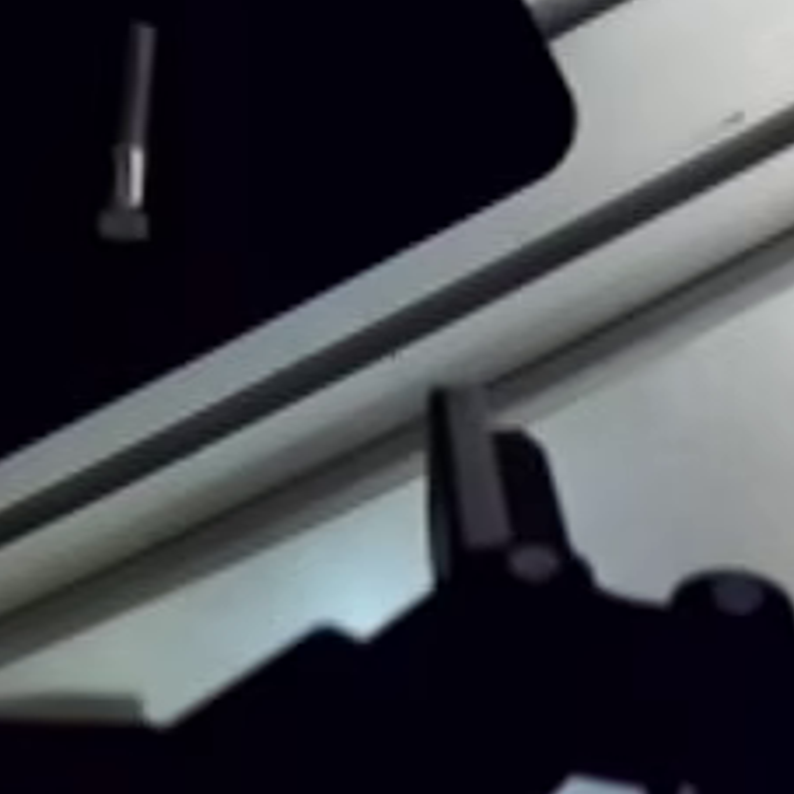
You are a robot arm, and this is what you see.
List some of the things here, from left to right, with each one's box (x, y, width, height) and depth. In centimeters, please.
silver metal bolt: [98, 21, 59, 224], 28.4 cm
silver metal bolt: [710, 574, 60, 42], 11.8 cm

